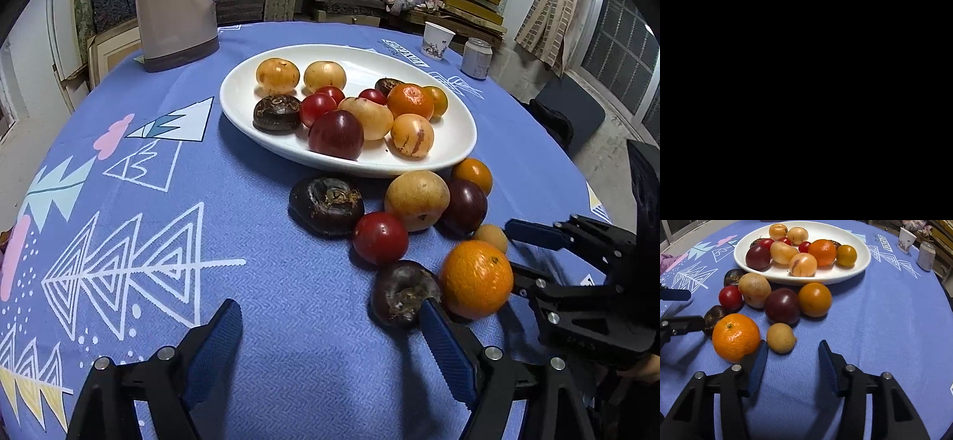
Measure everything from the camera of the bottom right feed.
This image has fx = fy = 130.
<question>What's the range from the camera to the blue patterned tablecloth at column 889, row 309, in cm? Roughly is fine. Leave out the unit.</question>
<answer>15</answer>
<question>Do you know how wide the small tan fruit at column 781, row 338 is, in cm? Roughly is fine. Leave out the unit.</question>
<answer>3</answer>
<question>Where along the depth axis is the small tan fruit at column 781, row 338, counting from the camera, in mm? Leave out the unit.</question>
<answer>113</answer>
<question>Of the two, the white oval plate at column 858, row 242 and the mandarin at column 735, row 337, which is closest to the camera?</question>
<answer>mandarin</answer>
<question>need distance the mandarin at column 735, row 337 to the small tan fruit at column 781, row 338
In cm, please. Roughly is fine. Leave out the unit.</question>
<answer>4</answer>
